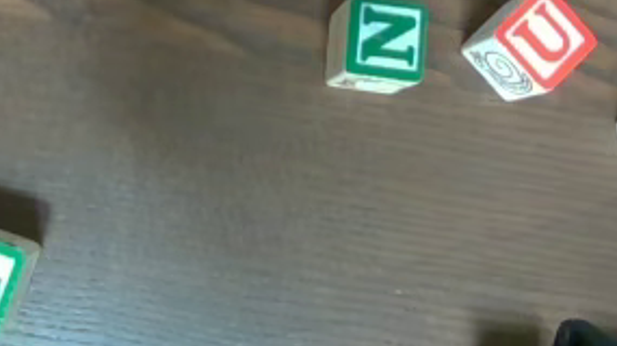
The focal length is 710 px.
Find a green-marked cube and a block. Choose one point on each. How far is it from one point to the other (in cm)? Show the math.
Green-marked cube: at (379, 27), depth ≈ 25.0 cm
Block: at (533, 40), depth ≈ 25.7 cm
Difference in the image plane ≈ 5.8 cm
Depth difference = 25.7 − 25.0 = 0.7 cm
Total distance = √(difference in the image plane² + depth difference²) = √(5.8² + 0.7²) = 5.8 cm
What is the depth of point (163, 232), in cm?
26.4
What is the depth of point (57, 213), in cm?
26.0
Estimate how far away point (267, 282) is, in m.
0.27
